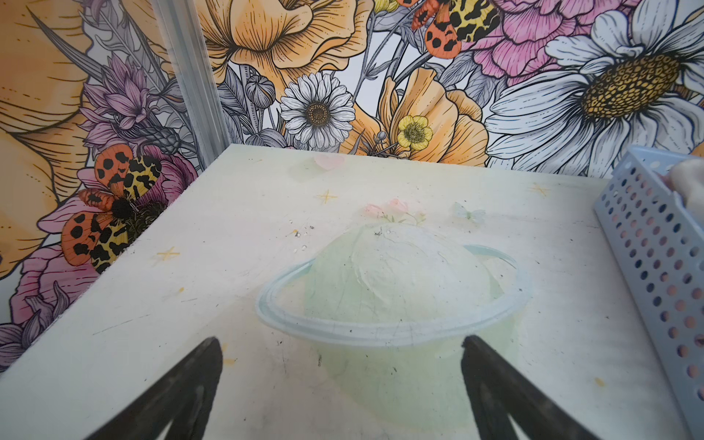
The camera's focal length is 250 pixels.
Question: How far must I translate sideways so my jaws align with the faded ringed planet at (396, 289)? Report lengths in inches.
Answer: 2.2 in right.

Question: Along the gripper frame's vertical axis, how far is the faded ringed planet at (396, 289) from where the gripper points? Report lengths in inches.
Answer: 3.4 in down.

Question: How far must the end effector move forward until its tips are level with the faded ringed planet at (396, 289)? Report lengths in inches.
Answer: 4.9 in.

